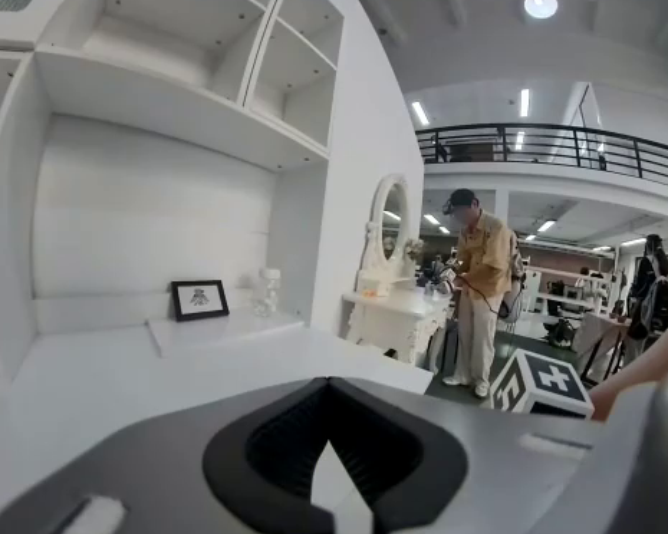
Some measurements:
Q1. closest to cam between the surface at (193,168) and the surface at (421,333)?
(A) the surface at (193,168) (B) the surface at (421,333)
A1. A

Q2. How much more depth does the surface at (427,134) have than the surface at (211,287)?
(A) 353.3cm (B) 211.9cm (C) 127.1cm (D) 76.2cm
A2. A

Q3. Estimate the camera's range to the surface at (339,139).
(A) 98.9cm (B) 143.8cm
A3. A

Q4. How far into the scene is the surface at (358,147), counting from the camera?
(A) 201.7cm (B) 113.0cm
A4. B

